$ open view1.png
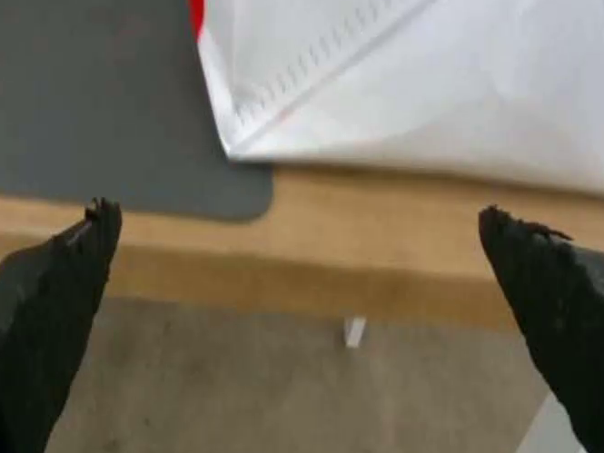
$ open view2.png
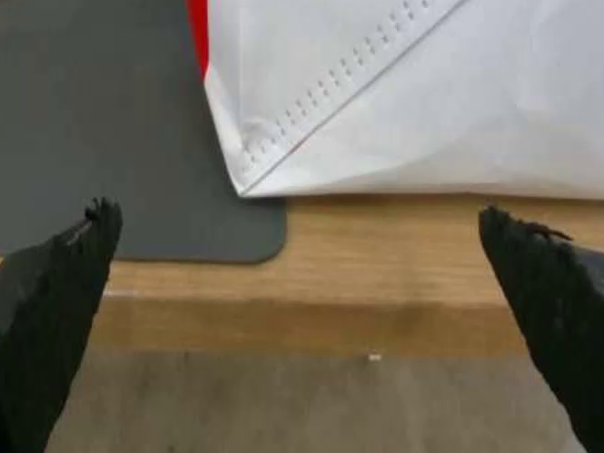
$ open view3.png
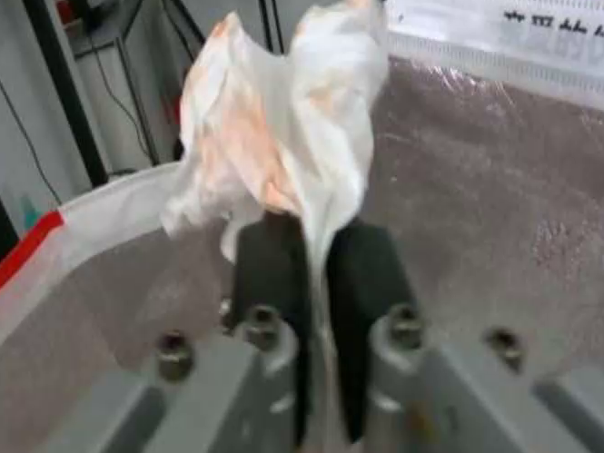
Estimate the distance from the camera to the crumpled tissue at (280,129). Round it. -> The camera is 12 cm from the crumpled tissue at (280,129).
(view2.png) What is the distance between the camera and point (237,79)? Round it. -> It's roughly 17 cm from the lens.
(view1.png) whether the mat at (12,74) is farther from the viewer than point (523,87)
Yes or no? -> yes
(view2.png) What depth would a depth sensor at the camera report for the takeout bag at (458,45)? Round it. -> About 16 cm.
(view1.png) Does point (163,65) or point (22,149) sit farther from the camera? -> My answer is point (163,65).
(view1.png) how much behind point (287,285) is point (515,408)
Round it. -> Depth difference is 90 cm.
